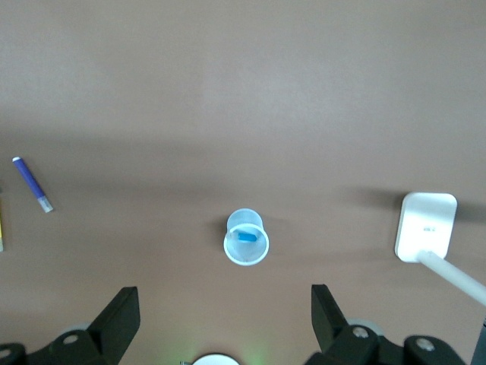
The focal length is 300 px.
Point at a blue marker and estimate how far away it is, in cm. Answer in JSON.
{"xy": [17, 161], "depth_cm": 62.7}
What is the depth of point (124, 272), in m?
0.703
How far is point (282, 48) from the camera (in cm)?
59.5
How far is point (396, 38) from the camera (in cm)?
59.4
